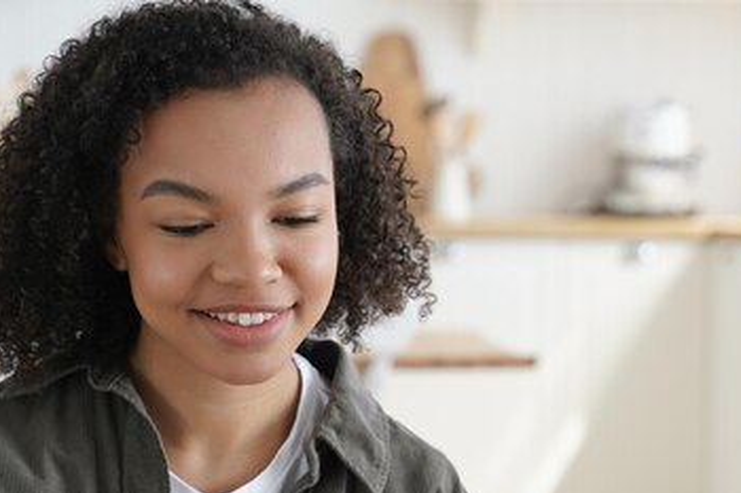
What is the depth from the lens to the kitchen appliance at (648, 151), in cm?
521.9
